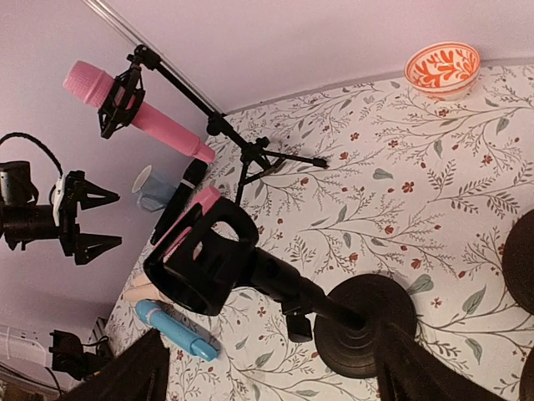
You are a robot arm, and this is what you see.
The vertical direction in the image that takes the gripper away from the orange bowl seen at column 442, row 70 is down.
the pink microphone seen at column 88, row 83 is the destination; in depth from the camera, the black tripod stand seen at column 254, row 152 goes closer
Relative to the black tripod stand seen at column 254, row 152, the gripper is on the right.
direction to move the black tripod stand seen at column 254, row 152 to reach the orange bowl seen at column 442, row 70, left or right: right
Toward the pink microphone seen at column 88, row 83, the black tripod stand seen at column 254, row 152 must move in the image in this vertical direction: up.
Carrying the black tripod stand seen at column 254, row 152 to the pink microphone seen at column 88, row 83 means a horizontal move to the left in the frame.
